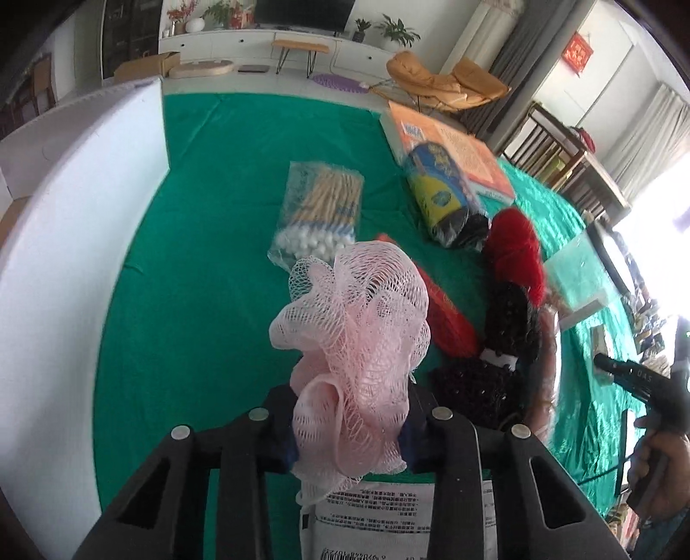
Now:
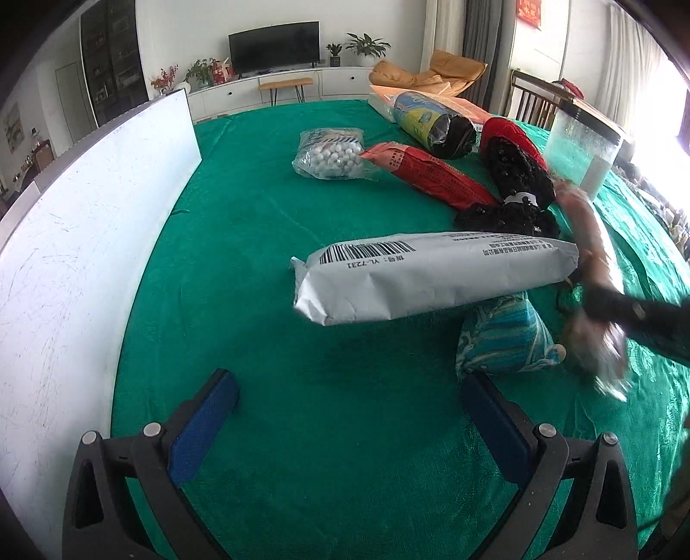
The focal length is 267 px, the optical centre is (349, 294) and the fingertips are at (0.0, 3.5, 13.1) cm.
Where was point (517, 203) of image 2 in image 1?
[498, 368]
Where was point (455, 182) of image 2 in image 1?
[445, 324]
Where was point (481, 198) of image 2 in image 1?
[464, 346]
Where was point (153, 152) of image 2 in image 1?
[104, 193]
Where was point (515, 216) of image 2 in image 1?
[492, 386]
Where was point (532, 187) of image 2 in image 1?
[519, 350]
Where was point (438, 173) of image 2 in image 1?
[433, 309]
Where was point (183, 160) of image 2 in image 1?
[143, 181]
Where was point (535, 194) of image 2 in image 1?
[518, 356]
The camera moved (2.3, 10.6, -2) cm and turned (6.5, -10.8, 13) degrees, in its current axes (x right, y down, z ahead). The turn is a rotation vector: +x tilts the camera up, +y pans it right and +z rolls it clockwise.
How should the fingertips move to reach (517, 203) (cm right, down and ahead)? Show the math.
In image 1: (498, 368)
Lens distortion: too large to triangulate
Depth ~ 15.5 cm
Right of the camera ~ 12.0 cm
Down from the camera ~ -6.6 cm
From the fingertips = (right, down, depth) - fingertips = (12.0, -6.6, 15.5) - (0.0, 3.5, 13.1) = (12.0, -10.1, 2.4) cm
Would closing now pinch that exact spot? no
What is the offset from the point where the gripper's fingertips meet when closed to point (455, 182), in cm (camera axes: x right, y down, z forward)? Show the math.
In image 1: (445, 324)
Lens distortion: too large to triangulate
Depth ~ 18.1 cm
Right of the camera ~ 8.2 cm
Down from the camera ~ -8.7 cm
From the fingertips = (right, down, depth) - fingertips = (8.2, -8.7, 18.1) - (0.0, 3.5, 13.1) = (8.2, -12.2, 5.0) cm
Would closing now pinch that exact spot? no
